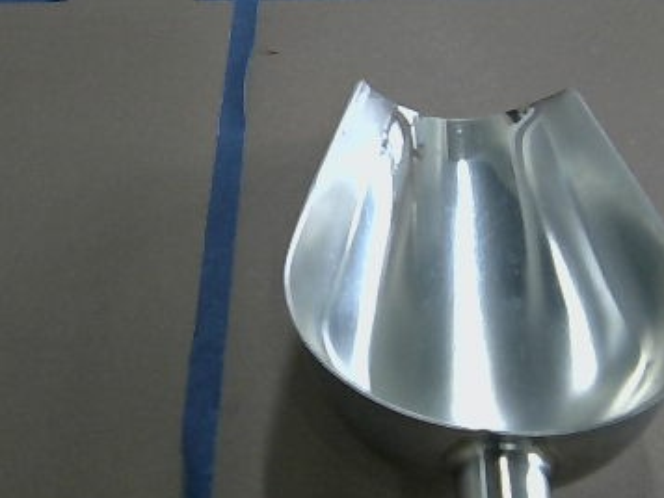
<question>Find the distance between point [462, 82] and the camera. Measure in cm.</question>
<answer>About 31.0cm.</answer>
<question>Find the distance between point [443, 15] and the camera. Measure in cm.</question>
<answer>About 33.3cm.</answer>
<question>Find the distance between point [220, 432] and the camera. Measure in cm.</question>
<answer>About 23.0cm.</answer>
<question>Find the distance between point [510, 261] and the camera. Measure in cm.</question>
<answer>About 25.0cm.</answer>
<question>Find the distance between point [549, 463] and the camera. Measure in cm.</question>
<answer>About 21.5cm.</answer>
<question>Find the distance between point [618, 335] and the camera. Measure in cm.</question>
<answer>About 23.7cm.</answer>
